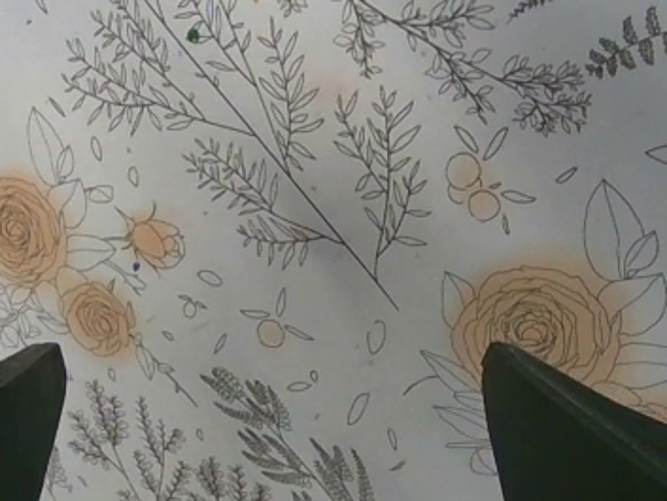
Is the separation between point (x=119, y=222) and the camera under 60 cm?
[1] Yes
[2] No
[1] Yes
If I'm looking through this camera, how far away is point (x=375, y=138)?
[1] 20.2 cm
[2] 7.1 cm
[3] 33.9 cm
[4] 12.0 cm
[1] 20.2 cm
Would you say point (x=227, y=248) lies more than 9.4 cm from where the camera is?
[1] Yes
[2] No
[1] Yes
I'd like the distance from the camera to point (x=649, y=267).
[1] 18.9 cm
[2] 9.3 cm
[1] 18.9 cm
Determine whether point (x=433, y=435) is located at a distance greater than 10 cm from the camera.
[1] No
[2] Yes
[2] Yes
